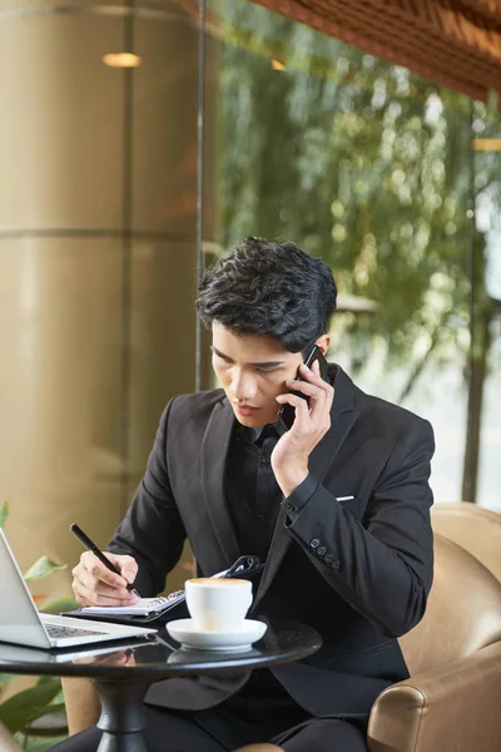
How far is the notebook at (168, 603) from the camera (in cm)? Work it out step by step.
Endpoints: (72, 617), (257, 559)
True size: about 32.5 cm
Size in the image = sqrt((257 - 72)^2 + (617 - 559)^2) = 194 px
Focal length: about 1770 px
Distance = focal length * true size / size in the image = 1770 * 32.5 / 194 = 296.5 cm
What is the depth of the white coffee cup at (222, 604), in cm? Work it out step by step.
Endpoints: (186, 602), (252, 602)
True size: about 9.6 cm
Size in the image = 252 - 186 = 66 px
Distance = focal length * true size / size in the image = 1770 * 9.6 / 66 = 257.5 cm
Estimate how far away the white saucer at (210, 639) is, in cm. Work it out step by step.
Endpoints: (167, 632), (266, 632)
True size: about 14.3 cm
Size in the image = 266 - 167 = 99 px
Distance = focal length * true size / size in the image = 1770 * 14.3 / 99 = 255.7 cm
